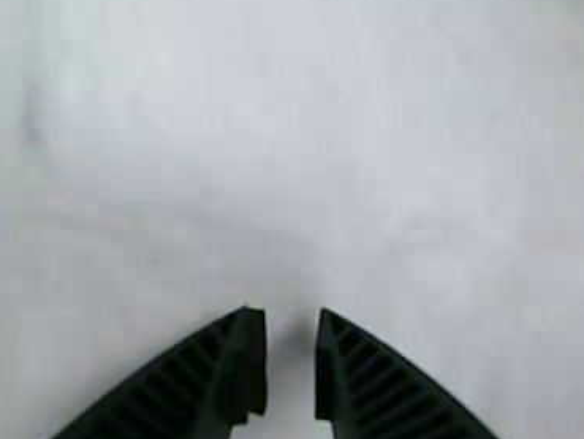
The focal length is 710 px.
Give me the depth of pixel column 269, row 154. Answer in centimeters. 14.3 cm.
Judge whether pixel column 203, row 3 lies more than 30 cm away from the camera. No.
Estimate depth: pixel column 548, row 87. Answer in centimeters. 15.3 cm.
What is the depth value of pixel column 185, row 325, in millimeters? 145 mm.
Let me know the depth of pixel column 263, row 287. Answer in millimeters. 144 mm.
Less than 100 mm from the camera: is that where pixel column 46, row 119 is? No.
